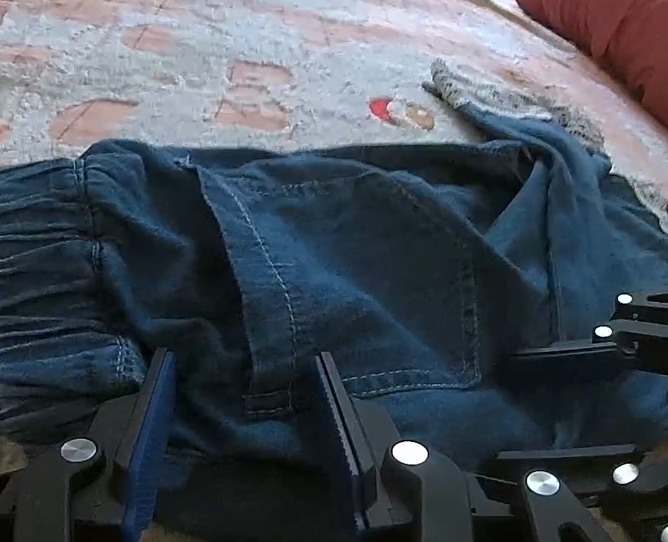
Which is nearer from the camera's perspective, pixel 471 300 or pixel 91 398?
pixel 91 398

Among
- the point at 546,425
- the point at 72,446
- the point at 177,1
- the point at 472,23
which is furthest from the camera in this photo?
the point at 472,23

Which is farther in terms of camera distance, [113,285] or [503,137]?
[503,137]

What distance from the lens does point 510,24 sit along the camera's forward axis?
2.193ft

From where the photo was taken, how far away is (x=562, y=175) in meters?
0.248

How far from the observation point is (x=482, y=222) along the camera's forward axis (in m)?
0.230

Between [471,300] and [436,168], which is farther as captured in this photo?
[436,168]

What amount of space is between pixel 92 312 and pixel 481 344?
0.141 m

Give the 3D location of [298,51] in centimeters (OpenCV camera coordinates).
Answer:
(-2.5, -18.7, 35.8)

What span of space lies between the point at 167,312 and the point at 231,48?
0.954 ft

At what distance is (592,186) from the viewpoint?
280 mm

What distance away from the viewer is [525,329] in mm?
188

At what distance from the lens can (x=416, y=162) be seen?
0.247 m

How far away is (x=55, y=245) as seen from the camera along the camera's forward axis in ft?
0.361

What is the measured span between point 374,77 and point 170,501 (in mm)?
343

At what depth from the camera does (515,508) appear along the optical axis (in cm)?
7.1

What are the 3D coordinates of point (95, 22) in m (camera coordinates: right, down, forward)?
(-0.197, -0.217, 0.313)

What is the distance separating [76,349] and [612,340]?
0.630 feet

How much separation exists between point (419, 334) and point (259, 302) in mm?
69

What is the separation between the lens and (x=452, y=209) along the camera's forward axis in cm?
19.3

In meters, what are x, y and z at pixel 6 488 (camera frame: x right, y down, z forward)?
(-0.056, 0.041, 0.060)

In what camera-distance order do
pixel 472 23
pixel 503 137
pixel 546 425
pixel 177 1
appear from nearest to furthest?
pixel 546 425 → pixel 503 137 → pixel 177 1 → pixel 472 23

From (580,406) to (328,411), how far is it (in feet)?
0.449
